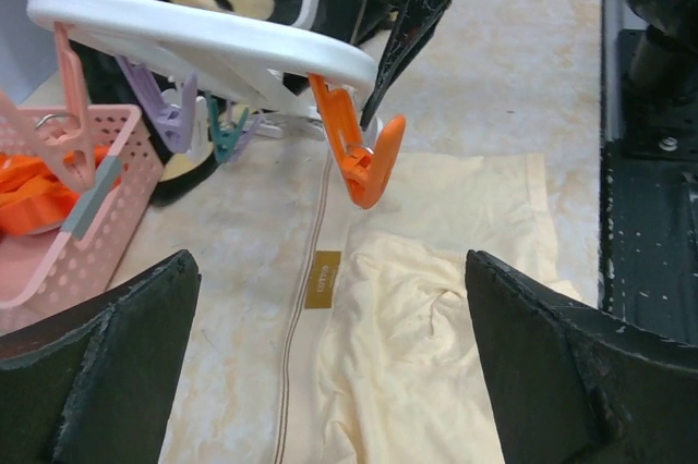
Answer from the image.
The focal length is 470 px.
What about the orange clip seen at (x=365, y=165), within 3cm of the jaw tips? no
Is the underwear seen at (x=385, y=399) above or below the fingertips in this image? In the image, the underwear seen at (x=385, y=399) is below the fingertips.
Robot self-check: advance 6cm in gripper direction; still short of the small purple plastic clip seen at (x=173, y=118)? yes
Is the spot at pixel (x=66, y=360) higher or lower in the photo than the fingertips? The spot at pixel (x=66, y=360) is lower in the photo.
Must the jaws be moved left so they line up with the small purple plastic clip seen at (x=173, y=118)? yes
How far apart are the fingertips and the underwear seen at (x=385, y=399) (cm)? It measures 21.7cm.
